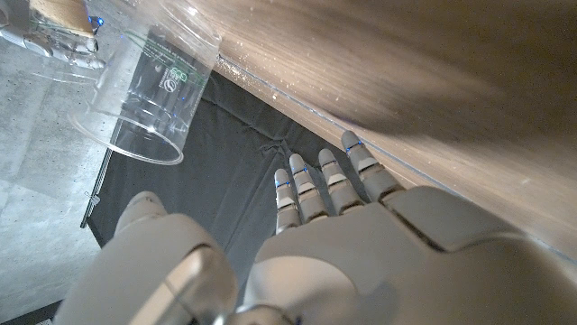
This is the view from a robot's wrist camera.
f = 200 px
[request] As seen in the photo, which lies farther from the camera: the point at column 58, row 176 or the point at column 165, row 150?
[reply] point at column 58, row 176
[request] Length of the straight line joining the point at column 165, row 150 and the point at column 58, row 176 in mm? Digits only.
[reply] 1173
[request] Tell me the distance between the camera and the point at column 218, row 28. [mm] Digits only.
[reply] 175
